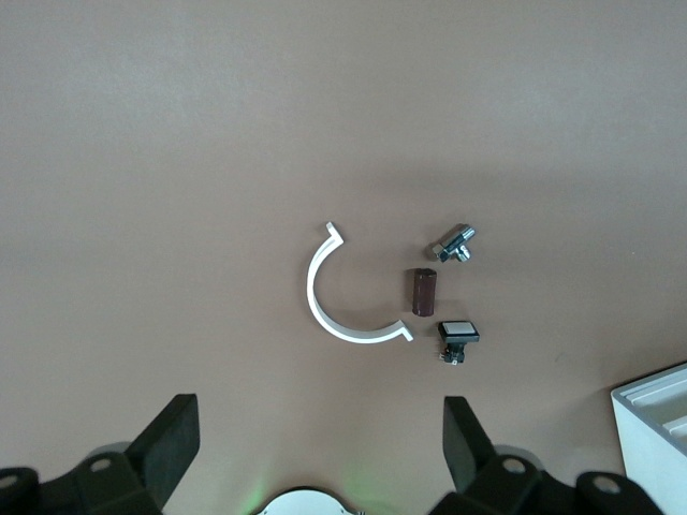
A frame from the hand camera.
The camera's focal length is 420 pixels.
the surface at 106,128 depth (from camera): 48.7cm
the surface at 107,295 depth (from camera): 55.1cm
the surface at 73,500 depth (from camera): 9.7cm
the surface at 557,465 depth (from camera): 70.6cm
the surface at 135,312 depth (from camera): 56.1cm
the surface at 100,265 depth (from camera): 53.7cm
